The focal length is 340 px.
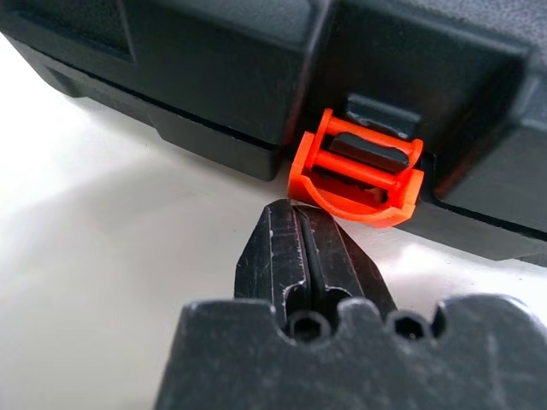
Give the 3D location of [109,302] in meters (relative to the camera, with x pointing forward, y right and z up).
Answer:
(0.101, -0.048, -0.030)

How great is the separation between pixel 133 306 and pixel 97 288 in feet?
0.041

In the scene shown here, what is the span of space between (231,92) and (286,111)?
1.2 cm

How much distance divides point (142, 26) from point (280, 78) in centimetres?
2.8

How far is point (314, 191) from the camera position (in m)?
0.079

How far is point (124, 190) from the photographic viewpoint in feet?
0.378

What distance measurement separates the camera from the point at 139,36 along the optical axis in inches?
2.59

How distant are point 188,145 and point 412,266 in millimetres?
80

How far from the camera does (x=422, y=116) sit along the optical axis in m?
0.073

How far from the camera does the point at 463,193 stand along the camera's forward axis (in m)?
0.074

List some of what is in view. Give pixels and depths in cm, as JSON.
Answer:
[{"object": "orange latch", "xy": [359, 174], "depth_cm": 7.6}]

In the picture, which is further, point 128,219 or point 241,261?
point 128,219

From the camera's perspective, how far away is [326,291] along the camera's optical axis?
0.061 meters

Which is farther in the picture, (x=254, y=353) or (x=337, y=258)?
(x=337, y=258)

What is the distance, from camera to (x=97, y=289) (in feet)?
0.335

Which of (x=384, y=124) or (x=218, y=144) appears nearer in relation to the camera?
(x=384, y=124)

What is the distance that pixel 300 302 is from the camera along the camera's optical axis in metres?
0.062

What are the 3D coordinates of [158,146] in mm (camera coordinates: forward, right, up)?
(123, -40, 20)
